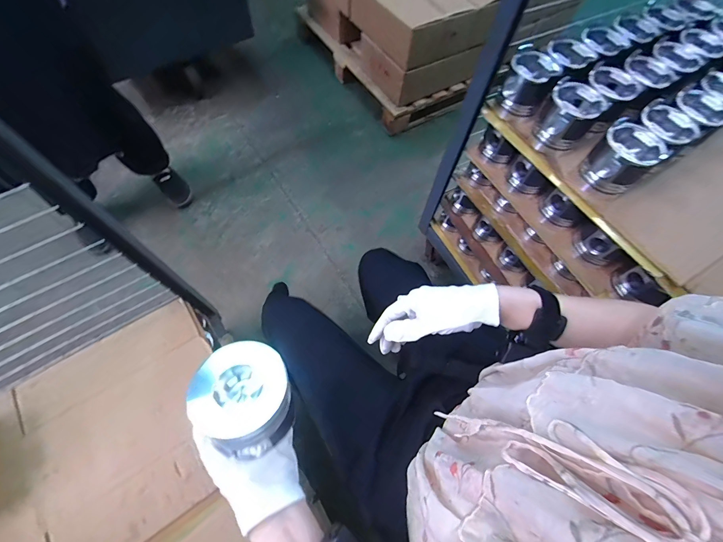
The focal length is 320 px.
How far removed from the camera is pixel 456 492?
249mm

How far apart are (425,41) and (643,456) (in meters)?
1.42

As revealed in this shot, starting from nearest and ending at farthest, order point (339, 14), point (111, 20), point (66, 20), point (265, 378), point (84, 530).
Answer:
point (265, 378) → point (84, 530) → point (66, 20) → point (111, 20) → point (339, 14)

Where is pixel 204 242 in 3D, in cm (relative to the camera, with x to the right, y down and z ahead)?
(-65.5, -11.9, 131.6)

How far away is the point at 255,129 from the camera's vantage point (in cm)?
154.8

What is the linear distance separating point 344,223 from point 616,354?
1.19 metres

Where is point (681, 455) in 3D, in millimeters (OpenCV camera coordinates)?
(171, 99, 170)

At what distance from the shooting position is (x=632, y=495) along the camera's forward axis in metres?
0.18

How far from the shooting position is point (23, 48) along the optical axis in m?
0.69

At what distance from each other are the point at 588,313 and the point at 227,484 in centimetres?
43.6

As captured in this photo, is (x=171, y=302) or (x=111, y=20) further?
(x=111, y=20)

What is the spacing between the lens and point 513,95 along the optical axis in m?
0.66

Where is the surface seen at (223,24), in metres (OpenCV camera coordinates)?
(-0.623, -1.115, 1.423)

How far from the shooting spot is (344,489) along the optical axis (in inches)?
19.11

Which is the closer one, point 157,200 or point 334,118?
point 157,200

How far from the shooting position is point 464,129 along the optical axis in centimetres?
82.1

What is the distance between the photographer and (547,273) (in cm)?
81.0

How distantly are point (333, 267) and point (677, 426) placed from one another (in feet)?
3.64

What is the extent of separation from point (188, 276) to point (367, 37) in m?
1.26

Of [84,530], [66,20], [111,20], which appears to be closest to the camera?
[84,530]

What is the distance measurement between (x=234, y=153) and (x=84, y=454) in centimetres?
124.0

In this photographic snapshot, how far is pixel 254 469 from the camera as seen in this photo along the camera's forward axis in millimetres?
336

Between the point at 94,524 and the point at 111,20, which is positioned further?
the point at 111,20
